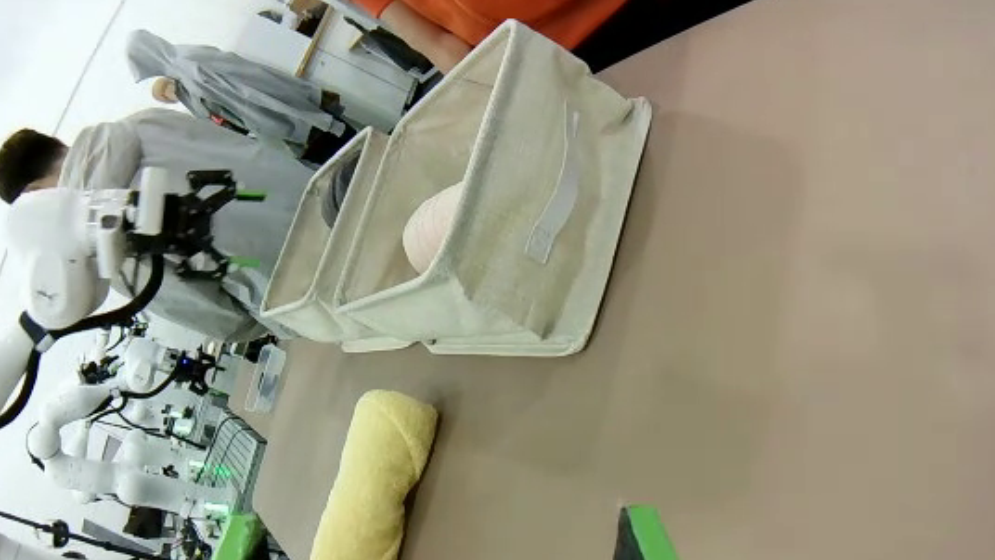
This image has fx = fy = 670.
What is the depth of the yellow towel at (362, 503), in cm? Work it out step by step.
True span ≈ 7.1 cm
Edges: (331, 494), (404, 516)
Span in the image = √((404 - 331)² + (516 - 494)²) = 76 px
Depth = focal length × true span / span in the image = 670 × 7.1 / 76 = 62.6 cm
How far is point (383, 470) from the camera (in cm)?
60.3
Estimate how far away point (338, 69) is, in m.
3.81
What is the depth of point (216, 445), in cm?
274.8
